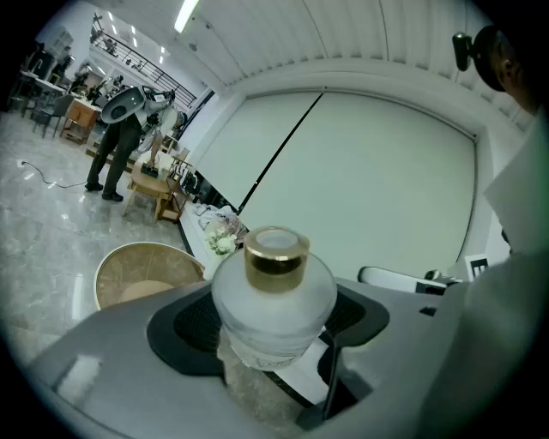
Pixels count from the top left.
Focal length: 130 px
Relative to the camera, the frosted container at pixel (273, 295) sits at a depth of seventy-four millimetres.
The distance from the spot at pixel (247, 166) to the spot at pixel (214, 205) is nine hundred twenty-six millimetres.
The actual distance between the spot at pixel (156, 253) and the frosted container at pixel (273, 295) is close to nine hundred six millimetres.
The distance between the lens and the spot at pixel (175, 179) is one thousand eight hundred seventy-nine millimetres.
Measured from the camera, the spot at pixel (369, 175) is eight hundred twelve millimetres away.
The spot at pixel (383, 189) sits seven hundred forty-four millimetres from the camera.
From the lens, the spot at pixel (214, 205) is about one thousand nine hundred seventy-one millimetres away.
Checking the spot at pixel (185, 135) against the spot at pixel (247, 166), the one with less depth is the spot at pixel (247, 166).
